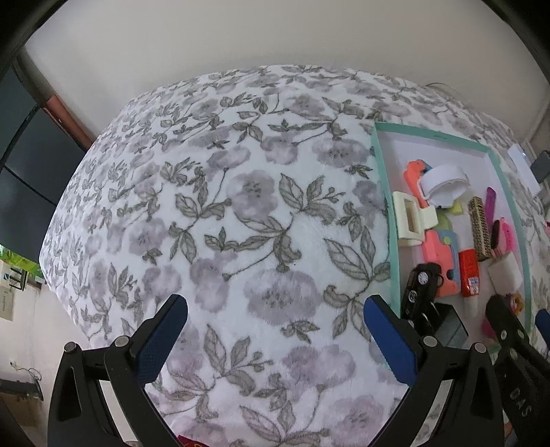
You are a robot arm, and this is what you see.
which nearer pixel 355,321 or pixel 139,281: pixel 355,321
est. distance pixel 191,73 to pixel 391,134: 0.598 m
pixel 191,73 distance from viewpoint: 0.472 m
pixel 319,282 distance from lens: 0.202 m
